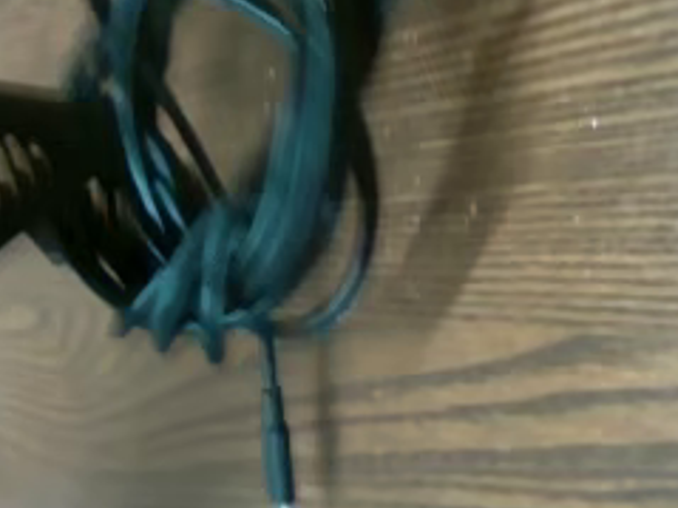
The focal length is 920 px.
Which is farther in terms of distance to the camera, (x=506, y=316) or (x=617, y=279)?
(x=506, y=316)

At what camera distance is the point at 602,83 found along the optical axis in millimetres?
192

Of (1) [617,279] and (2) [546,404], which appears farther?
(2) [546,404]

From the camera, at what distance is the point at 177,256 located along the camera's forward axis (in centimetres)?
22.3

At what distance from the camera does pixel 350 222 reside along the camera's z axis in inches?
10.59

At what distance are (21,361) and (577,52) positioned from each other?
0.420 metres

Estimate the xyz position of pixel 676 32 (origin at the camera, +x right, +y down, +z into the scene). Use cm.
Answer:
(6.7, -4.4, 17.6)

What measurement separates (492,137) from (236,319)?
7.4 centimetres

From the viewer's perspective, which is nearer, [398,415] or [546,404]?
[546,404]

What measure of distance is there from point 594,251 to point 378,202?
7.6 cm

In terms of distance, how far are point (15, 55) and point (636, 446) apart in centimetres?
40.2

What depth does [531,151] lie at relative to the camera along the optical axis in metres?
0.210

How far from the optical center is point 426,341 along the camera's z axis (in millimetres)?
247

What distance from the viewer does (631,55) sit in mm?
186

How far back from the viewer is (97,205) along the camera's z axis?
0.240 metres

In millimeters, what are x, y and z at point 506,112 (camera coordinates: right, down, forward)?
(40, -34, 215)

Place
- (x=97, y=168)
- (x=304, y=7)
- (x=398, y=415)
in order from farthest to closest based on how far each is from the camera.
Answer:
(x=398, y=415)
(x=97, y=168)
(x=304, y=7)

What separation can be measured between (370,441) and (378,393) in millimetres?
16

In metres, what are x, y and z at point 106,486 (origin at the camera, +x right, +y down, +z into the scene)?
(-0.108, 0.110, 0.445)

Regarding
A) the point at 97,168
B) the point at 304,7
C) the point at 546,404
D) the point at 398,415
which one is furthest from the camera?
the point at 398,415

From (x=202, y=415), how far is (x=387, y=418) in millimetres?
114

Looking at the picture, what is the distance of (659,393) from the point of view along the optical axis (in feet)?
0.616

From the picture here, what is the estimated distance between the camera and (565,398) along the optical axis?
209 millimetres
